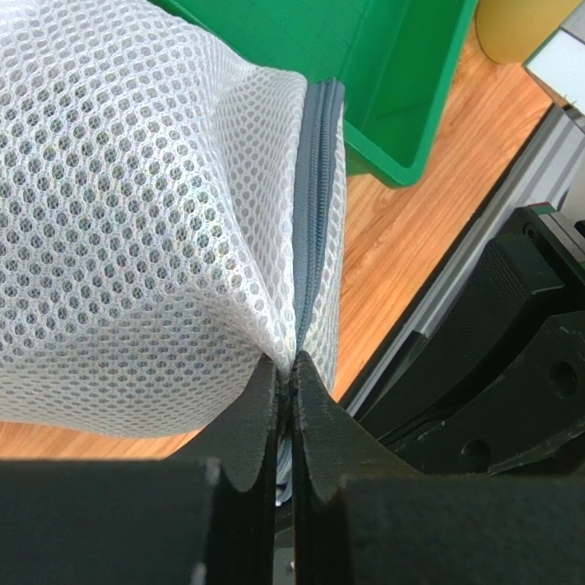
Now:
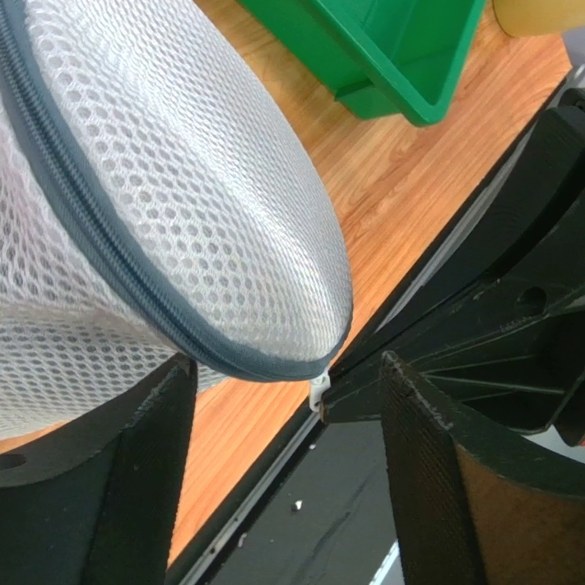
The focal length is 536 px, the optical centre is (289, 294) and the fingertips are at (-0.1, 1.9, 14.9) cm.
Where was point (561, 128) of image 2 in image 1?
[507, 271]
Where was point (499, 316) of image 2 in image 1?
[443, 466]
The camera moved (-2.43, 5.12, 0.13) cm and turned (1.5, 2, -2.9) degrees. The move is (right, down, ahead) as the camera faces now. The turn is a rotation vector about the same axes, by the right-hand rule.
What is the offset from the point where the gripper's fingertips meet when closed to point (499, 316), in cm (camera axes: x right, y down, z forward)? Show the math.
In image 1: (443, 466)
Lens distortion: small
Corrected for the turn = (443, 466) rotated by (-1.5, -2, 2.9) degrees = (415, 487)
Disparity in y = 487 - 316 = 171 px
Pixels from centre = 487 - 294 = 193 px
Depth = (focal length * move down - pixels from centre * move ahead) / disparity = (536 * 5.12 - 193 * 0.13) / 171 = (2744.32 - 25.09) / 171 = 2719.23 / 171 = 15.9 cm
Right of the camera = (x - centre x) * depth / focal length = (499 - 289) * 15.9 / 536 = 6.2 cm
Down from the camera = (y - centre y) * depth / focal length = (316 - 294) * 15.9 / 536 = 0.7 cm
Offset = (right, down, depth) - fingertips = (6.2, 0.7, 15.9) - (-0.1, 1.9, 14.9) = (6.3, -1.2, 1.0) cm
Would closing now pinch that exact spot? no
